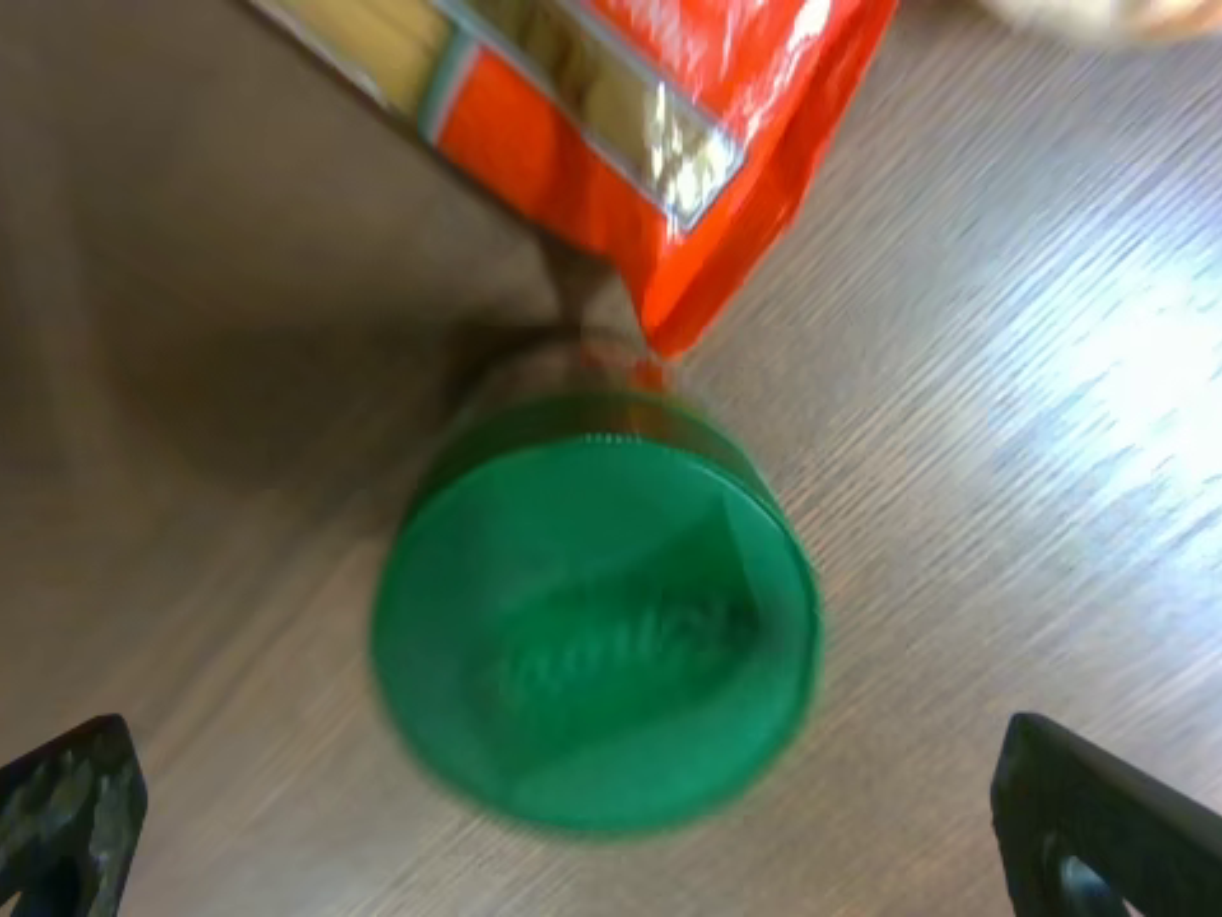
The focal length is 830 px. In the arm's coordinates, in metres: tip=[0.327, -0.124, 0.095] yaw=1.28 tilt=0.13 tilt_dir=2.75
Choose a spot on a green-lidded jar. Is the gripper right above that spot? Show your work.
Green-lidded jar: pixel (594, 627)
Going straight down, the gripper lands at: (570, 650)
Error right in the image: about 0.003 m
Error up in the image: about 0.004 m
Image right, in the arm's axes = (cos(yaw), sin(yaw)) = (cos(1.28), sin(1.28)) = (0.287, 0.958)
Image up, in the arm's axes = (-sin(yaw), cos(yaw)) = (-0.958, 0.287)
Move = error right * image right + error up * image up = 0.003 * (0.287, 0.958) + 0.004 * (-0.958, 0.287) = (-0.003, 0.004) m
Goal = tip + move = (0.327, -0.124) + (-0.003, 0.004) = (0.324, -0.120) m
Distance to move = sqrt((-0.003)^2 + 0.004^2) = 0.005 m
Lined up (within 0.02 m)? 0.005 < 0.02, so yes
